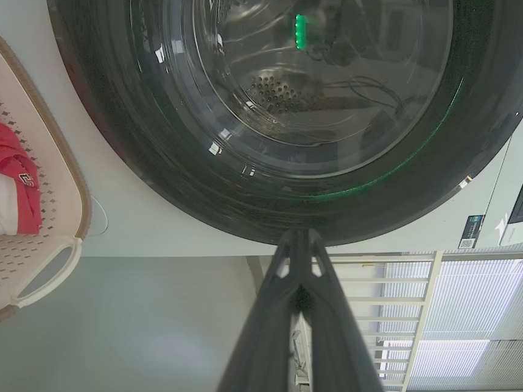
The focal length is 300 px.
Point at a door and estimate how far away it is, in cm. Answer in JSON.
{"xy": [489, 97], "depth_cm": 30.5}
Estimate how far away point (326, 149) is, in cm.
40.8
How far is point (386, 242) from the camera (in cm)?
45.7
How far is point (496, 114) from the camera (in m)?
0.31
